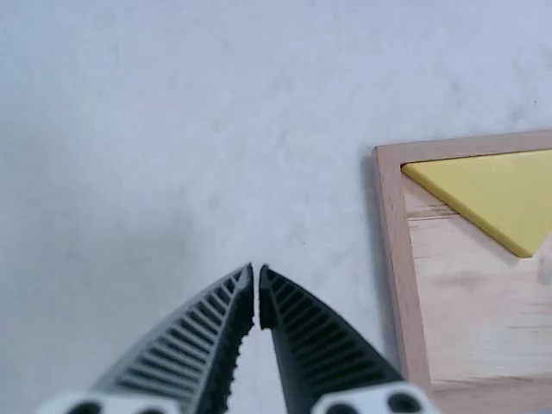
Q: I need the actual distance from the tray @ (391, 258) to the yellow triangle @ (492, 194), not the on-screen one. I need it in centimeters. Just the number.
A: 5
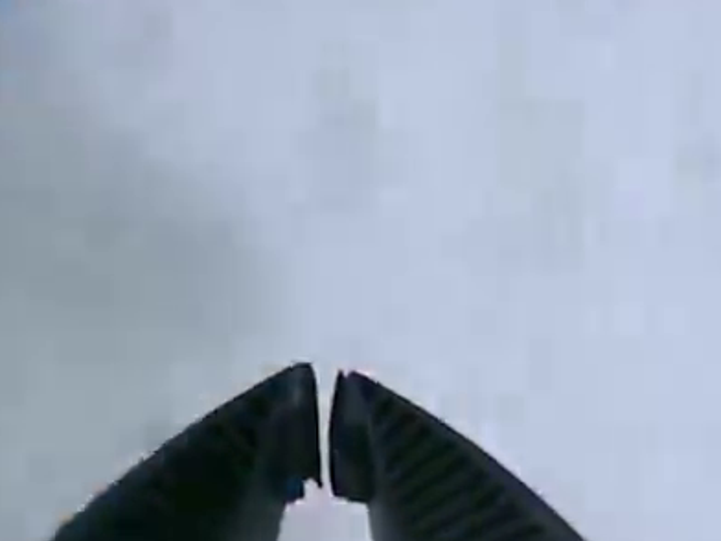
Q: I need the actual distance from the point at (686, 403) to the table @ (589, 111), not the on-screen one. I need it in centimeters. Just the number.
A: 6
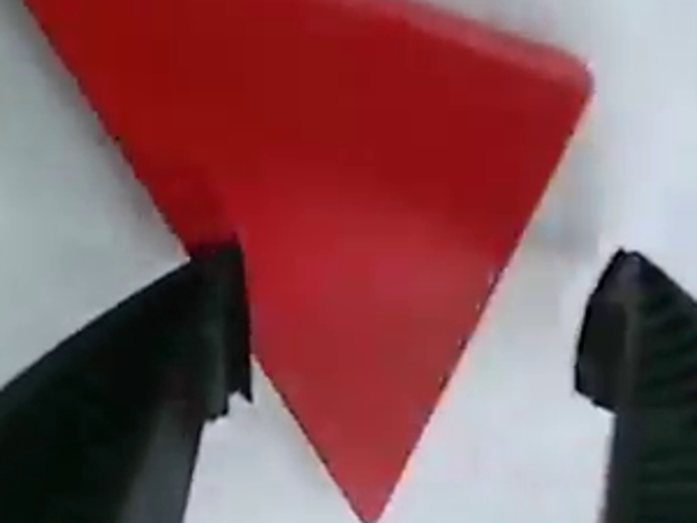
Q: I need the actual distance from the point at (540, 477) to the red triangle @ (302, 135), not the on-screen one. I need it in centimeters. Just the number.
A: 7
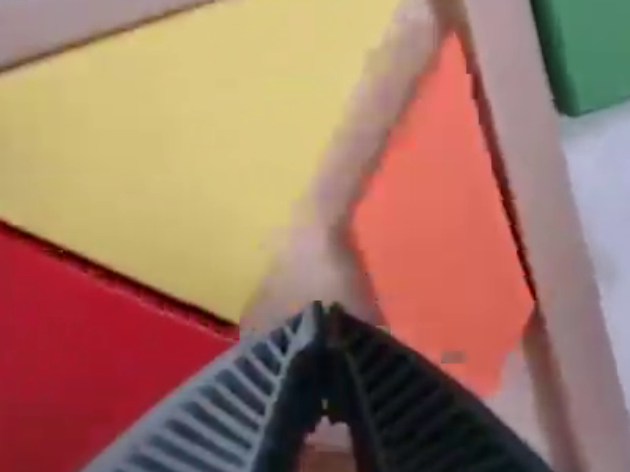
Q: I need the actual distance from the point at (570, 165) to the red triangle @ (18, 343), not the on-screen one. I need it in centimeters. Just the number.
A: 9
